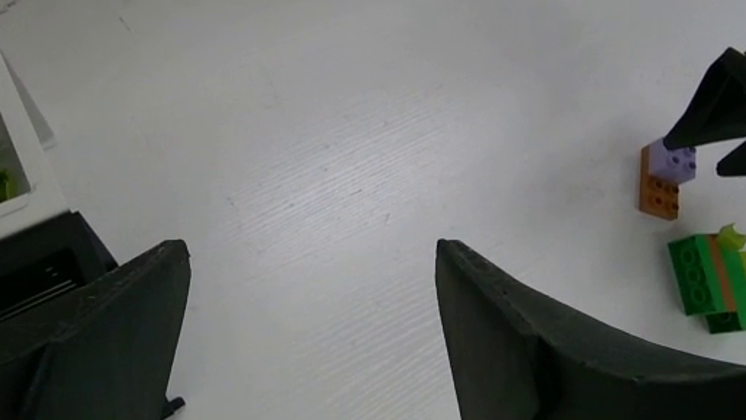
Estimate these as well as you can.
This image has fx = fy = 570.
From the jaws, how far left or right is the bricks @ (x=711, y=276)?
Right 31.2 centimetres

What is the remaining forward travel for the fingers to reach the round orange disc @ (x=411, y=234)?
Not in view

